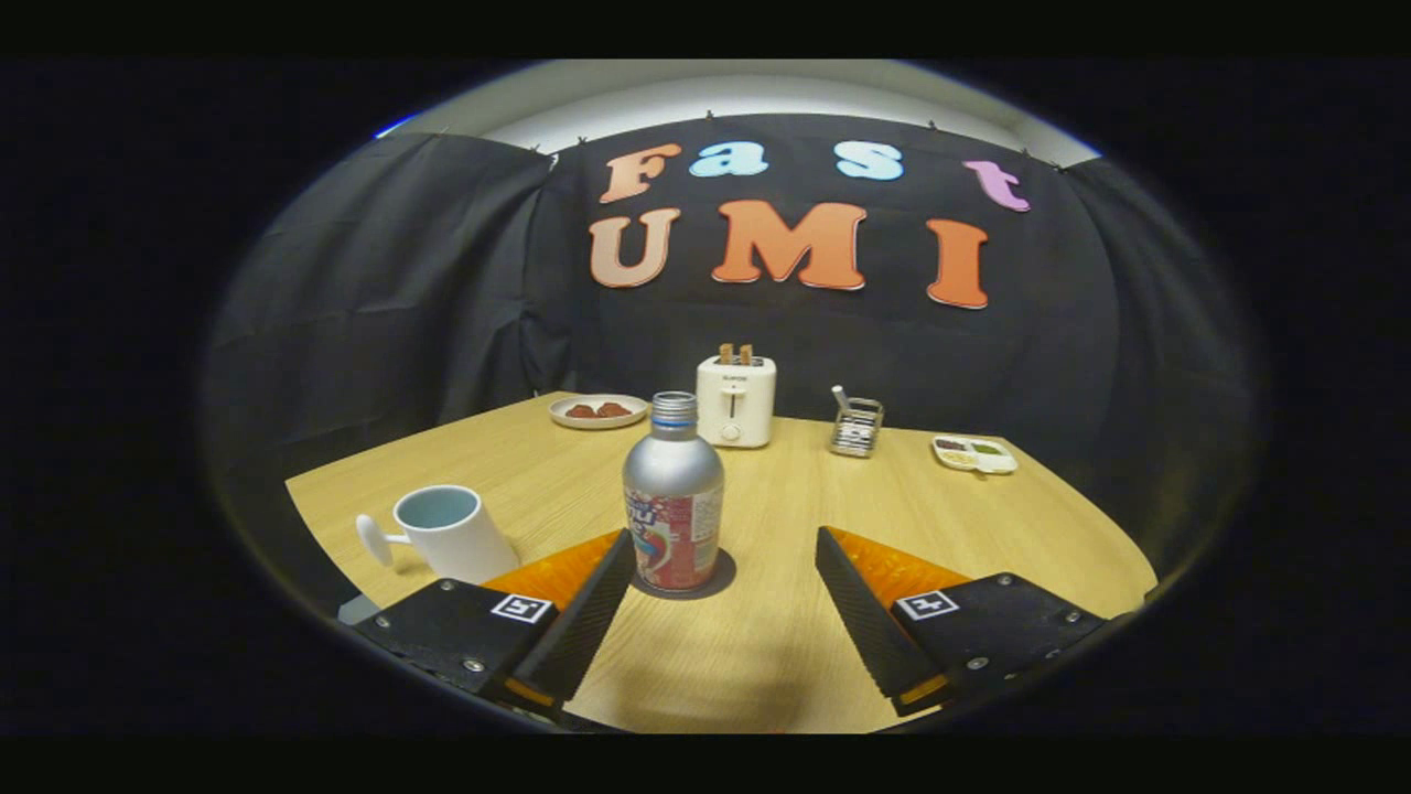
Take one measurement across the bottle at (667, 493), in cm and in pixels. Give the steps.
Real span ~ 6.0 cm
Edges: (626, 497), (723, 488)
Apparent span = sqrt((723 - 626)**2 + (497 - 488)**2) = 97 px
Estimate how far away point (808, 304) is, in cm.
75.5
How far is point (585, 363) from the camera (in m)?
0.98
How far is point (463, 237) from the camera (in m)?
0.72
